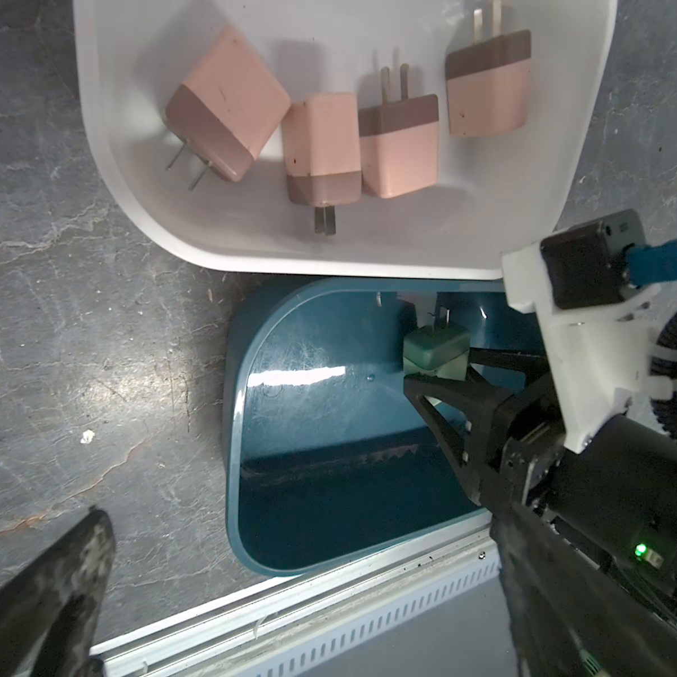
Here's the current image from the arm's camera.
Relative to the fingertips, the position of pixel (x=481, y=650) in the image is lower.
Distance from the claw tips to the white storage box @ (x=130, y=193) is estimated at 11.4cm.
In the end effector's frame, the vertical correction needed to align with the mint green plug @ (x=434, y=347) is 3.6cm down.
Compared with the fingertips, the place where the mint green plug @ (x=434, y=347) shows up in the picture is higher.
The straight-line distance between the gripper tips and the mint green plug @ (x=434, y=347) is 18.5cm.
